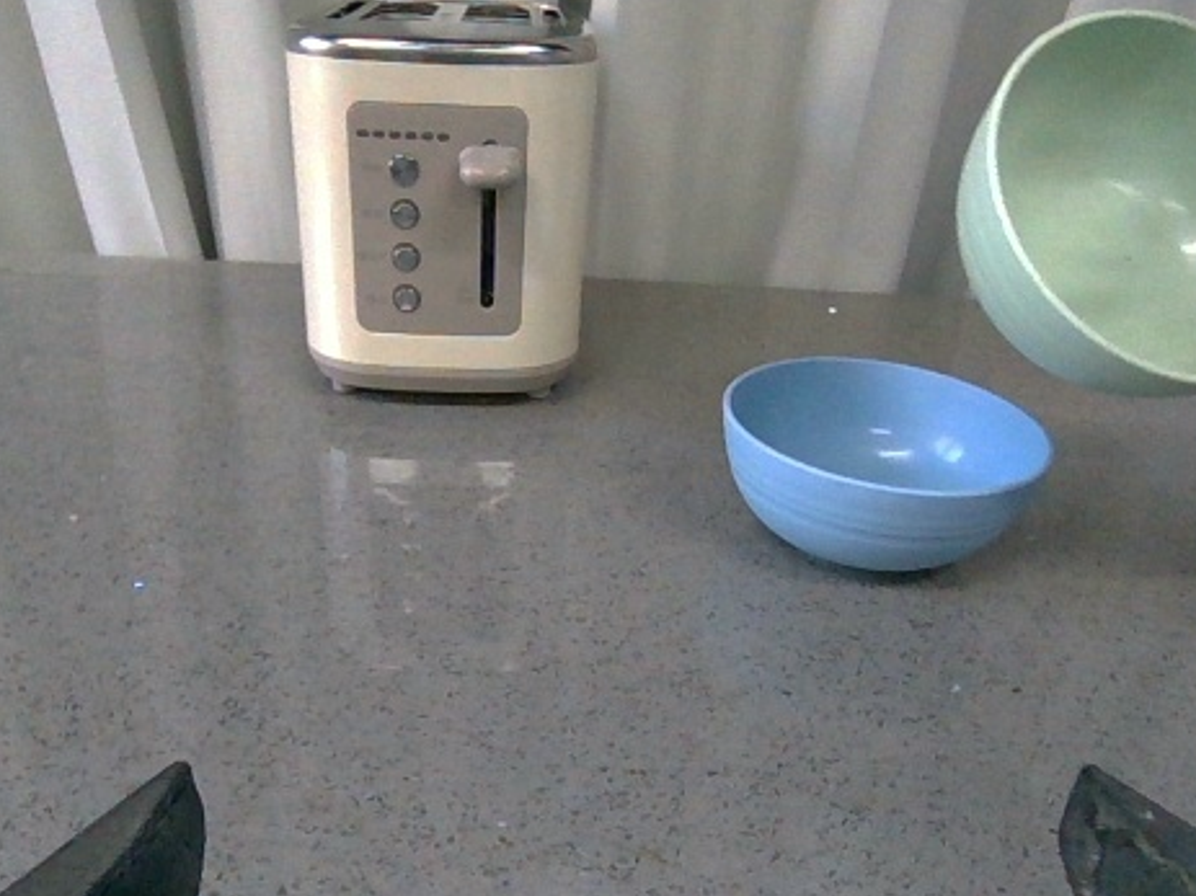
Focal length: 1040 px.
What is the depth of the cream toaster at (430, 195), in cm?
51.1
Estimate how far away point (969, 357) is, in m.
0.672
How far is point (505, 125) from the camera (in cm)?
47.6
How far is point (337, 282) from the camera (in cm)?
52.0
